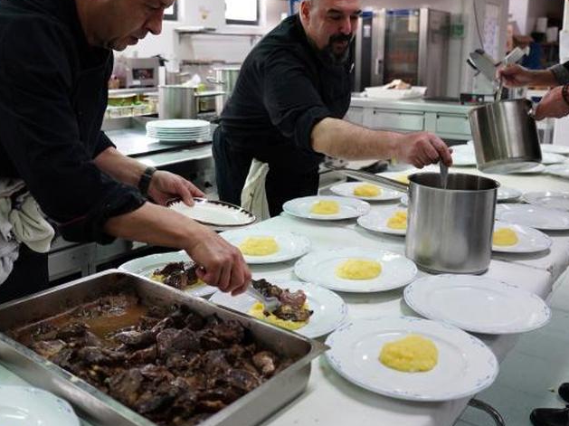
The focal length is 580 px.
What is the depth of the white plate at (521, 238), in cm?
168.5
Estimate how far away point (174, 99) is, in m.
3.400
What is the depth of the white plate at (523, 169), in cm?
267.6
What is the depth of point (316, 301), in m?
1.263
